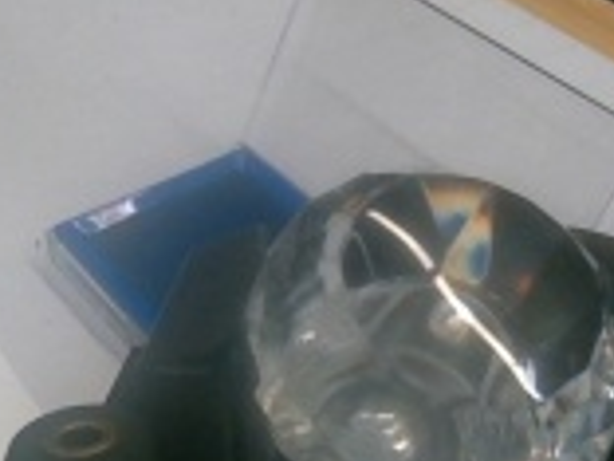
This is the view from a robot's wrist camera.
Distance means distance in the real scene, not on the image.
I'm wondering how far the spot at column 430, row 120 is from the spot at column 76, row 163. ~15 centimeters
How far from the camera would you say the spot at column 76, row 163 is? ~35 centimeters
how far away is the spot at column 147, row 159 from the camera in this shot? ~35 centimeters
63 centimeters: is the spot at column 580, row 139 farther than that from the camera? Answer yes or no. no
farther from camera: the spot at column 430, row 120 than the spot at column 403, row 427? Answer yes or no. yes
